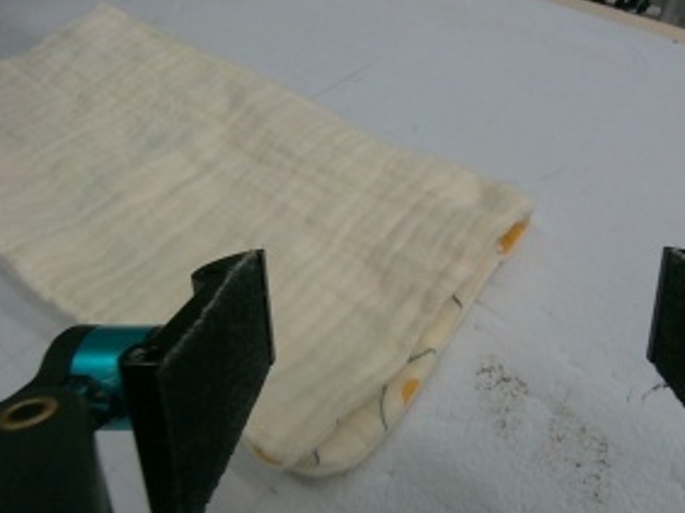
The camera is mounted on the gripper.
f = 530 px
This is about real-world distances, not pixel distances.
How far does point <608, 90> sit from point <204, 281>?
27.5 cm
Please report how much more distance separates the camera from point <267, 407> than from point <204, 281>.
7.3 cm
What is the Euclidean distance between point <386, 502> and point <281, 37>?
28.6 cm
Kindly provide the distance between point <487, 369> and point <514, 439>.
2.5 cm
